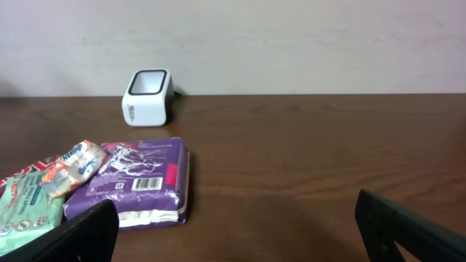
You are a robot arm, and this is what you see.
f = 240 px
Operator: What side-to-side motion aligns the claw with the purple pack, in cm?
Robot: Just about 10.6 centimeters left.
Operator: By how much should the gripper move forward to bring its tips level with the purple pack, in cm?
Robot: 15.3 centimeters along the approach axis.
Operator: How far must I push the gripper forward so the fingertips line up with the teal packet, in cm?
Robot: About 13.5 centimeters along the axis.
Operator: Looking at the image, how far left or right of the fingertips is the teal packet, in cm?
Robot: Maybe 23.3 centimeters left.
